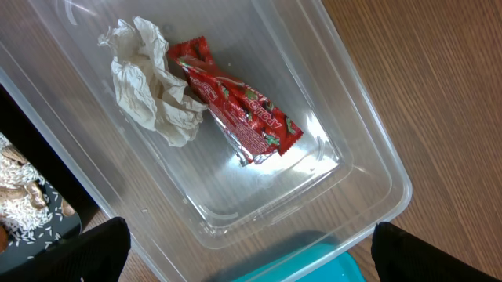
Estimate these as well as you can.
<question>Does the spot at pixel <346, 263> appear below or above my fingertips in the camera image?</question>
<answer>Below</answer>
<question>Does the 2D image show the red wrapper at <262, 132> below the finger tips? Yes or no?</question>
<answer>No</answer>
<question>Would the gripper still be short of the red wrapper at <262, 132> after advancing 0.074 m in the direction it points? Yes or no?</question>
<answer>Yes</answer>
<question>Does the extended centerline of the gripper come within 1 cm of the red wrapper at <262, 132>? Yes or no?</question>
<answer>No</answer>
